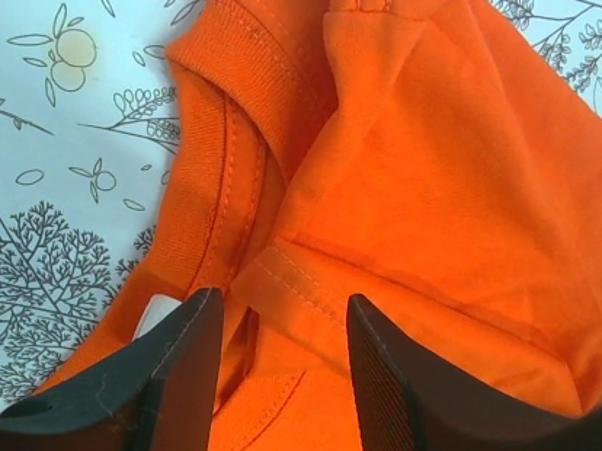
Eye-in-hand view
For the orange cloth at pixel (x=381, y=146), what's the left/right correction for the gripper (cm)? No need to be exact. Don't use digits. right: three centimetres
Depth estimate for the orange cloth, please. (Unit: cm) No need to be exact. Don't use digits. seventeen centimetres
